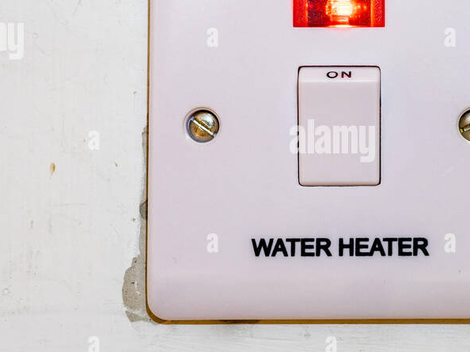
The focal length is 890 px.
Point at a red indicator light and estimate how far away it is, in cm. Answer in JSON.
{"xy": [339, 4], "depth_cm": 20.1}
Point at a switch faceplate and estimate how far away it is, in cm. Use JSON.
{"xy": [393, 92], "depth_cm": 20.0}
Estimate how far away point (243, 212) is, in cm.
20.0
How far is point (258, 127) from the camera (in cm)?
20.0
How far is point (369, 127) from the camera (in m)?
0.199
